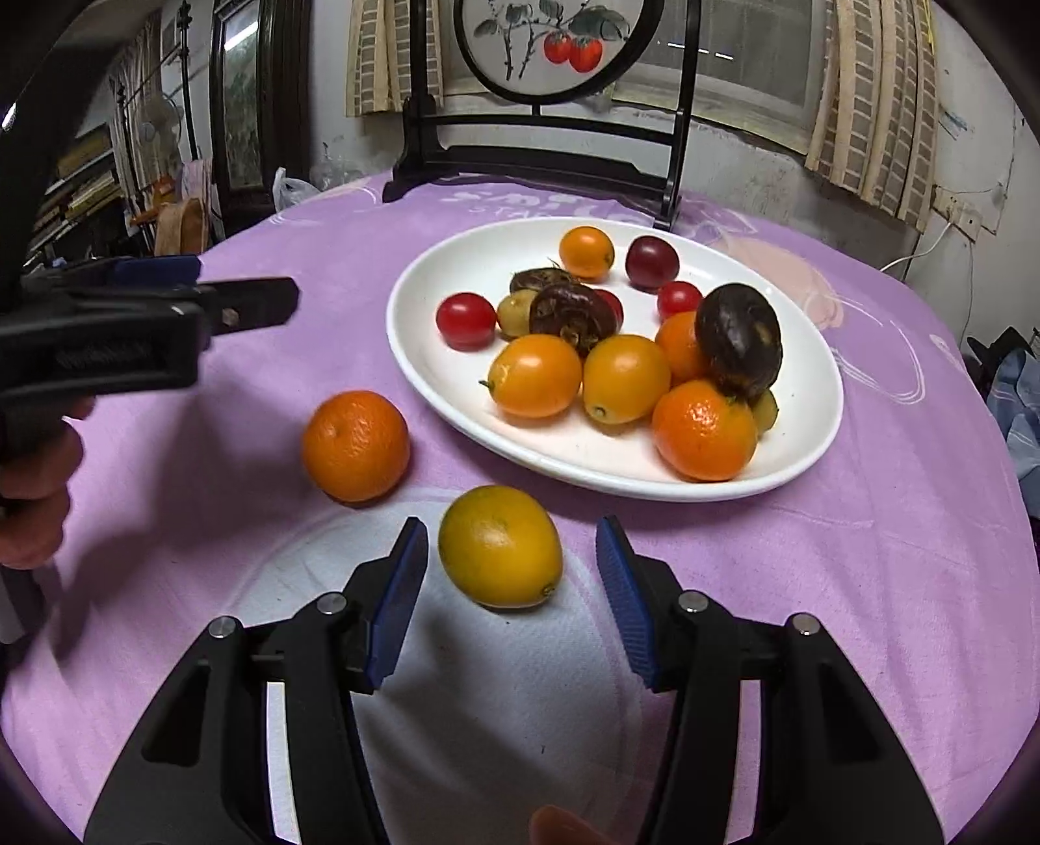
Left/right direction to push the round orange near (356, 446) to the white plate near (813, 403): right.
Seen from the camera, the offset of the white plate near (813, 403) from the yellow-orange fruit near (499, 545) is 15.8 cm to the right, 4.5 cm up and 5.4 cm forward.
